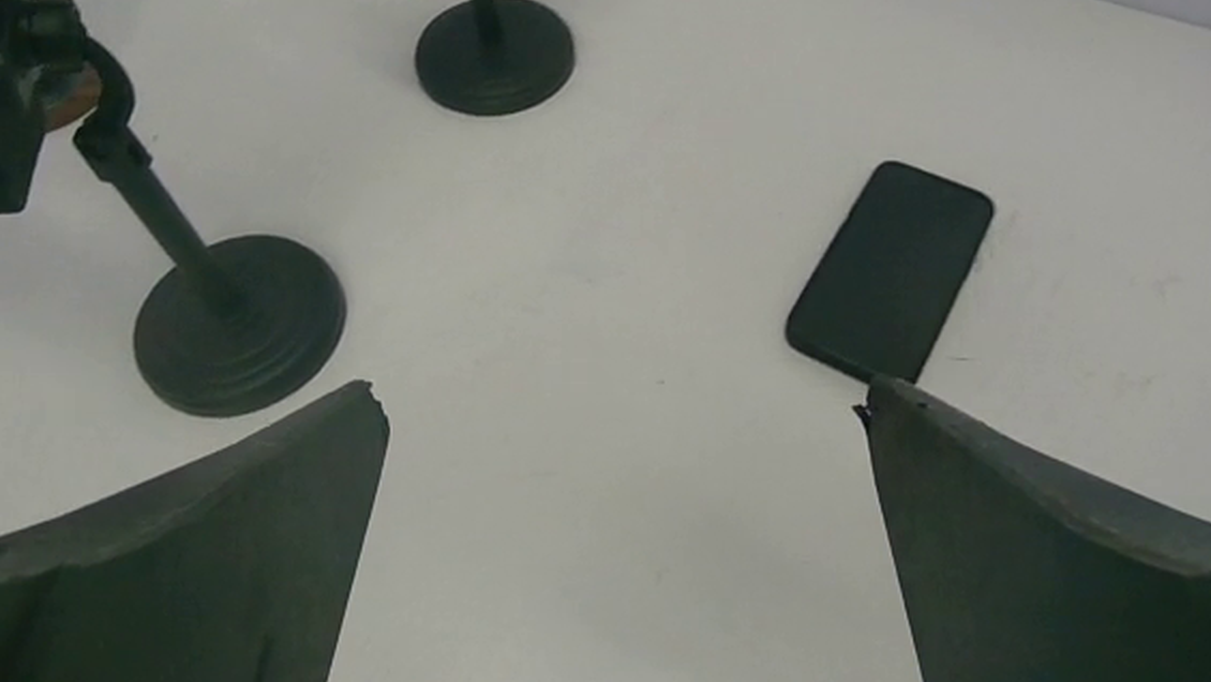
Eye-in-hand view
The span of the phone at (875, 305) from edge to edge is 7 cm.
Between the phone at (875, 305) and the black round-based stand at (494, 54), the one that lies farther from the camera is the black round-based stand.
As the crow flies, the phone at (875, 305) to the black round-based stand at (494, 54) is 30 cm.
